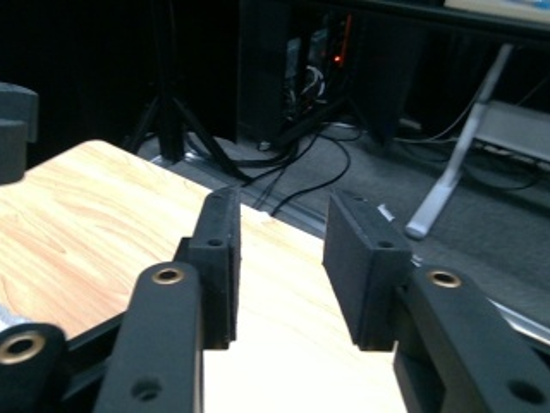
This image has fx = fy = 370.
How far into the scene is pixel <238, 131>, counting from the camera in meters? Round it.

1.7 meters.

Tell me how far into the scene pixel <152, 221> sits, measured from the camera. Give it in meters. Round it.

0.4 meters.

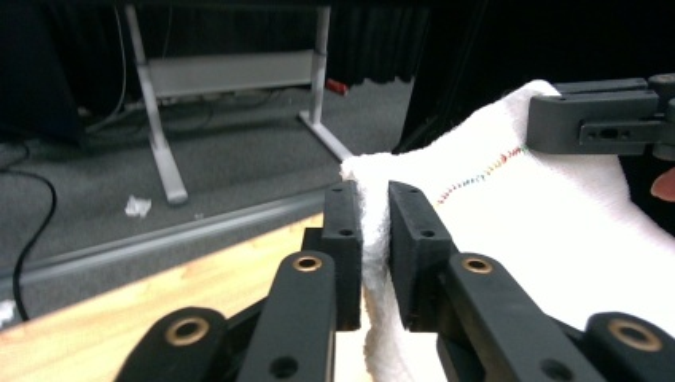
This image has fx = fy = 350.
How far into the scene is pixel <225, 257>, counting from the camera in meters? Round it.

0.4 meters.

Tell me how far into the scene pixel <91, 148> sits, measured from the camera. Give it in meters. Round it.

1.5 meters.

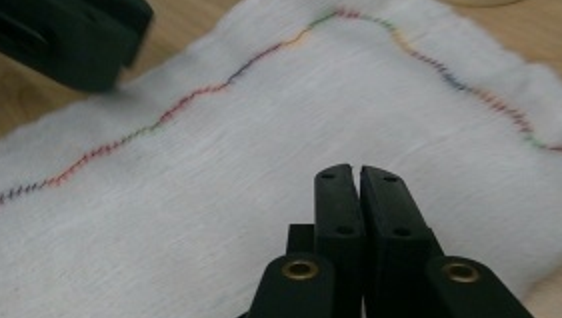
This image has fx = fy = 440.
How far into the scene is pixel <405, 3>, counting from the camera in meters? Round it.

0.2 meters.

